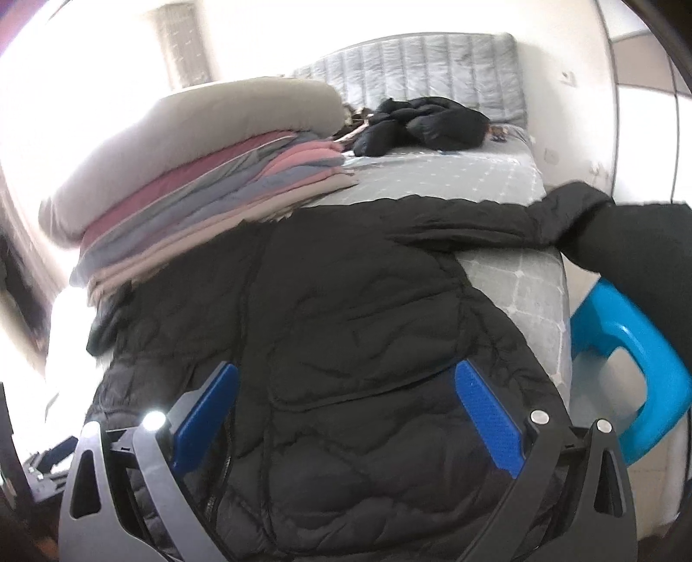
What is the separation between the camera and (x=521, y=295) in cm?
28.8

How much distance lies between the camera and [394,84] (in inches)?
49.89

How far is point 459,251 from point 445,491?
33.3cm

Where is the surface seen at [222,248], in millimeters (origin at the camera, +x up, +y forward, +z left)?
(90, 537, 274)

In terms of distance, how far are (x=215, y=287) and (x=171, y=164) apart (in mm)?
392

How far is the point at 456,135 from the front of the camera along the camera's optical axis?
85.8 centimetres

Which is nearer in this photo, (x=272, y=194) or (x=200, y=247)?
(x=200, y=247)

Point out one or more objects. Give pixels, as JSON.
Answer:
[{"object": "grey headboard", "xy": [433, 65]}, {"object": "blue plastic stool", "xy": [627, 355]}]

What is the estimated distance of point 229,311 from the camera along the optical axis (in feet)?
1.22

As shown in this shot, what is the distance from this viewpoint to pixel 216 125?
51.3 cm

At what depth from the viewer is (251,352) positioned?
0.999 feet

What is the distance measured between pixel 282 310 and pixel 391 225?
0.23 metres

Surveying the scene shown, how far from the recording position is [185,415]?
2.77 inches

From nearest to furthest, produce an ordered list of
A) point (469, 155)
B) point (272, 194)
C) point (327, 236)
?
point (327, 236) → point (272, 194) → point (469, 155)

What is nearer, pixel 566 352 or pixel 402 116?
pixel 566 352

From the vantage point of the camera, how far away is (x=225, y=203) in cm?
63.8

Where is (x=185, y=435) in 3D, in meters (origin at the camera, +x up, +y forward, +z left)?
(-0.046, 0.063, 0.051)

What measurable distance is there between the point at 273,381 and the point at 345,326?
0.10 meters
